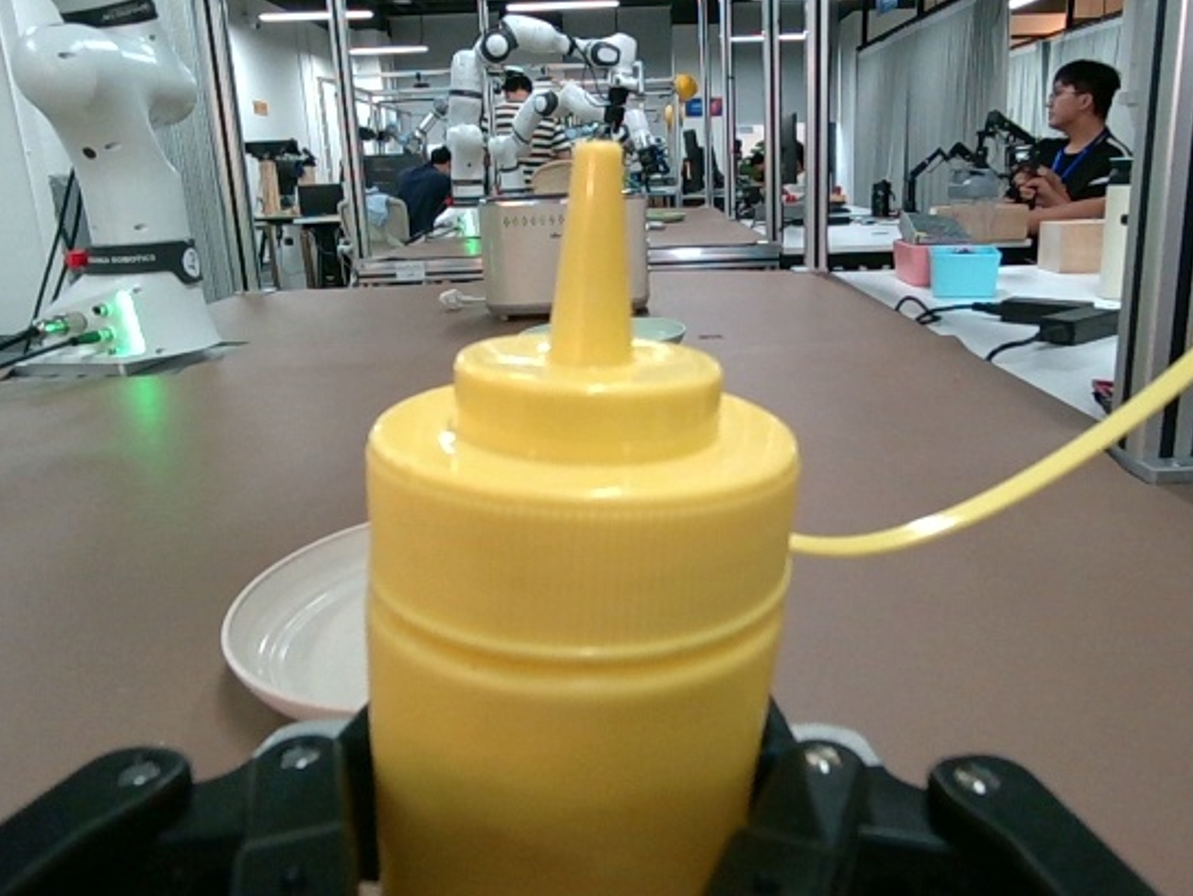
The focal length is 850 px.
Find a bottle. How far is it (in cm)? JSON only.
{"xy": [583, 511], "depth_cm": 8.8}
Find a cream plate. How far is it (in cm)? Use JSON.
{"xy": [296, 623], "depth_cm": 39.5}
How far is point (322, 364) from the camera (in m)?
1.001
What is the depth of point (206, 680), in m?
0.366
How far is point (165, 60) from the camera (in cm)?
103.7
